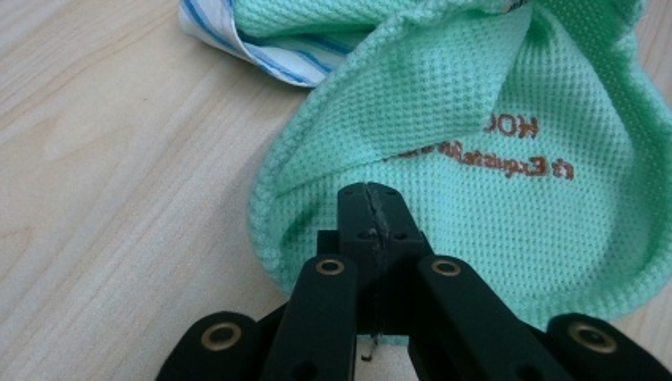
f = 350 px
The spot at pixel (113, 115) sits 117 mm from the camera.
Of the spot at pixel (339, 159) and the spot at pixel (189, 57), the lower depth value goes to the spot at pixel (339, 159).
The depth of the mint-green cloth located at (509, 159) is 107 mm.
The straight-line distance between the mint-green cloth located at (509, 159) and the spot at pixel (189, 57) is 118 mm.
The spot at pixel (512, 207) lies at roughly 102 mm from the camera.
